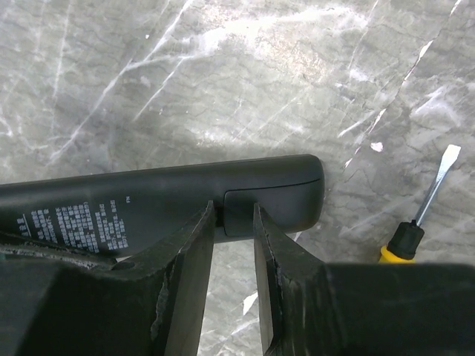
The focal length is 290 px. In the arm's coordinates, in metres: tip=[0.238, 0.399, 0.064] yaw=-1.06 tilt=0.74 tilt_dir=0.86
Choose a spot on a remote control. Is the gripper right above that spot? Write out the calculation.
Remote control: pixel (148, 200)
Going straight down, the gripper lands at: (234, 211)
Gap right in the picture ≈ -0.038 m
Gap up in the picture ≈ 0.008 m
Picture right, in the arm's axes = (cos(yaw), sin(yaw)) = (cos(-1.06), sin(-1.06)) = (0.489, -0.872)
Picture up, in the arm's axes = (-sin(yaw), cos(yaw)) = (0.872, 0.489)
Move = gap right × picture right + gap up × picture up = -0.038 × (0.489, -0.872) + 0.008 × (0.872, 0.489) = (-0.012, 0.037) m
New position = tip + move = (0.238, 0.399) + (-0.012, 0.037) = (0.226, 0.436) m
Distance to move = √((-0.012)² + 0.037²) = 0.039 m
Lined up (within 0.02 m)? 0.039 ≥ 0.02, so no
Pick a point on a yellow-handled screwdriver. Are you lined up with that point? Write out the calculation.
Yellow-handled screwdriver: pixel (415, 230)
Going straight down, the gripper lands at: (234, 211)
Gap right in the picture ≈ 0.094 m
Gap up in the picture ≈ -0.014 m
Picture right, in the arm's axes = (cos(yaw), sin(yaw)) = (cos(-1.06), sin(-1.06)) = (0.489, -0.872)
Picture up, in the arm's axes = (-sin(yaw), cos(yaw)) = (0.872, 0.489)
Move = gap right × picture right + gap up × picture up = 0.094 × (0.489, -0.872) + (-0.014) × (0.872, 0.489) = (0.034, -0.089) m
New position = tip + move = (0.238, 0.399) + (0.034, -0.089) = (0.272, 0.310) m
Distance to move = √(0.034² + (-0.089)²) = 0.095 m
Lined up (within 0.02 m)? 0.095 ≥ 0.02, so no
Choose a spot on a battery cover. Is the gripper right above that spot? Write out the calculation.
Battery cover: pixel (278, 200)
Going straight down, the gripper lands at: (234, 211)
Gap right in the picture ≈ 0.021 m
Gap up in the picture ≈ 0.004 m
Picture right, in the arm's axes = (cos(yaw), sin(yaw)) = (cos(-1.06), sin(-1.06)) = (0.489, -0.872)
Picture up, in the arm's axes = (-sin(yaw), cos(yaw)) = (0.872, 0.489)
Move = gap right × picture right + gap up × picture up = 0.021 × (0.489, -0.872) + 0.004 × (0.872, 0.489) = (0.014, -0.016) m
New position = tip + move = (0.238, 0.399) + (0.014, -0.016) = (0.252, 0.383) m
Distance to move = √(0.014² + (-0.016)²) = 0.021 m
Lined up (within 0.02 m)? 0.021 ≥ 0.02, so no
